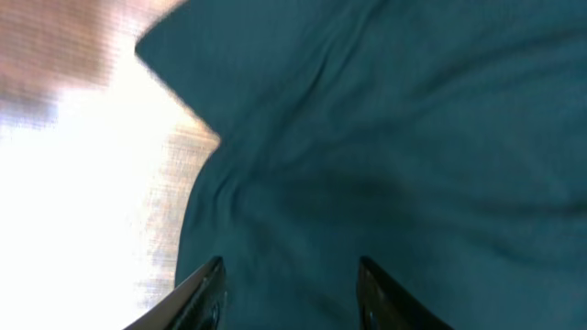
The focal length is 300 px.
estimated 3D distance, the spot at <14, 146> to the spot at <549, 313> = 31 centimeters.
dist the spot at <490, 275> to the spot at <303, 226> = 13 centimeters.
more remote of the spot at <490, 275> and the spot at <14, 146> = The spot at <490, 275>.
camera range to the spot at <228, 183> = 15 centimeters.
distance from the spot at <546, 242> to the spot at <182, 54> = 25 centimeters.
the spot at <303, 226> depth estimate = 16 centimeters.
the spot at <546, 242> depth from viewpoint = 20 centimeters.
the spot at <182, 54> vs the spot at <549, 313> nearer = The spot at <182, 54>.
